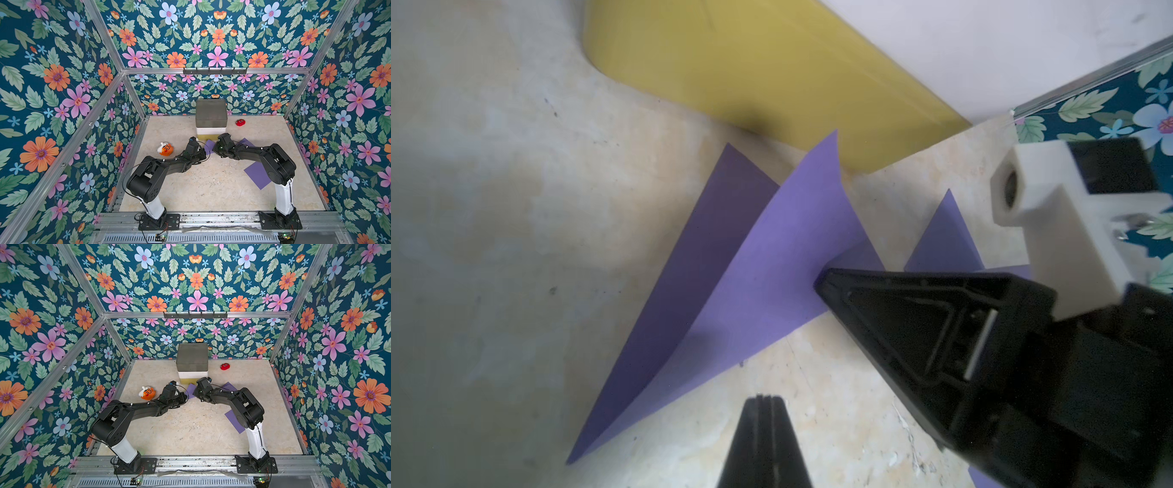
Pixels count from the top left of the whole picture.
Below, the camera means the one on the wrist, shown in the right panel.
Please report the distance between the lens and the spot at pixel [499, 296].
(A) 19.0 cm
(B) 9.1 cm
(B)
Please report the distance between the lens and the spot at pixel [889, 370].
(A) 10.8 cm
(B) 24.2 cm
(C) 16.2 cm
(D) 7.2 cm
(A)
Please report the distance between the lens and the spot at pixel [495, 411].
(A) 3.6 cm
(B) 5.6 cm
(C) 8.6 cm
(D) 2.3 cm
(C)
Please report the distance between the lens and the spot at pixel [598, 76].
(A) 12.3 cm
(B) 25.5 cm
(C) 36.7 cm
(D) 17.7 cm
(A)
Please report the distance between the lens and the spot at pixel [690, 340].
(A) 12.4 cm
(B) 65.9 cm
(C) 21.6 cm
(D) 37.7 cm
(A)
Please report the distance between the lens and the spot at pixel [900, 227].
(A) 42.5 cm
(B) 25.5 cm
(B)
